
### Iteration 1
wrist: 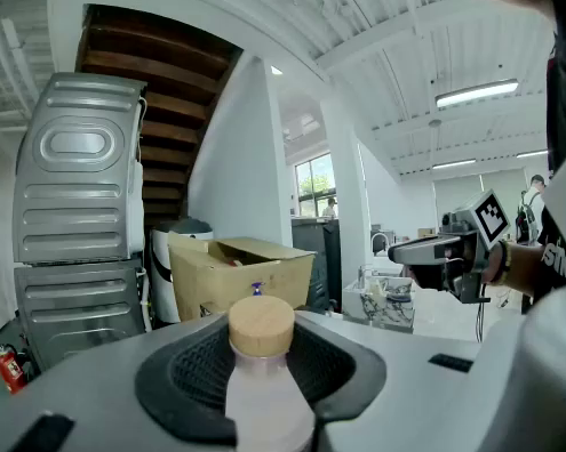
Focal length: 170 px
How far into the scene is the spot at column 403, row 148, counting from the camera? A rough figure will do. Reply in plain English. 3.35 m, roughly.
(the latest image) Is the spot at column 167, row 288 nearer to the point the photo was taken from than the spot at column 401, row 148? yes
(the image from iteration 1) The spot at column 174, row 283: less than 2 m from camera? yes

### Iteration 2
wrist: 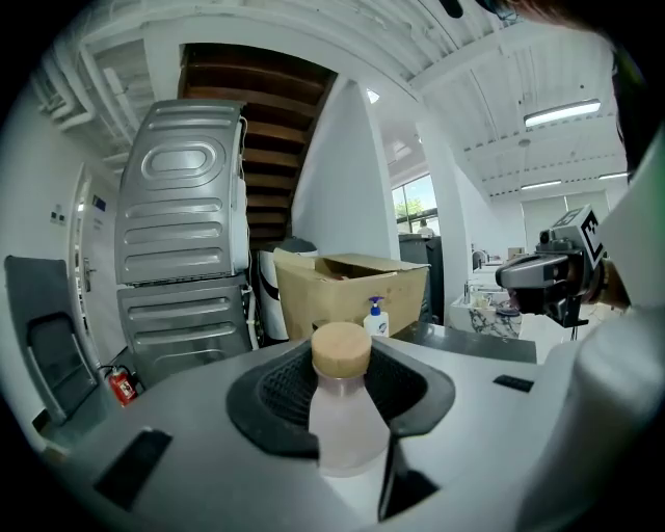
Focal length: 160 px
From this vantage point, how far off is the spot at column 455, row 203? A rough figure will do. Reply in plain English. Its depth is about 1.19 m.
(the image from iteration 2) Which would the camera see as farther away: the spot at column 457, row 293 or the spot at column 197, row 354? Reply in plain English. The spot at column 457, row 293 is more distant.
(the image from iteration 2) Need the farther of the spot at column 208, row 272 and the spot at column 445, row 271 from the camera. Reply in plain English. The farther one is the spot at column 445, row 271.
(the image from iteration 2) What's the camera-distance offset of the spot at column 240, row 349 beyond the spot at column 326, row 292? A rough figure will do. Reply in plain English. By about 0.08 m.
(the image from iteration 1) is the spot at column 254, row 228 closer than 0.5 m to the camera no
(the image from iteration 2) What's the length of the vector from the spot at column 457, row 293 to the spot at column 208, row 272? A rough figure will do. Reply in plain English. Estimated: 1.82 m.
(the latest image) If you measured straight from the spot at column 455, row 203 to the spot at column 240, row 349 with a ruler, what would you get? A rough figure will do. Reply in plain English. I get 1.86 m.
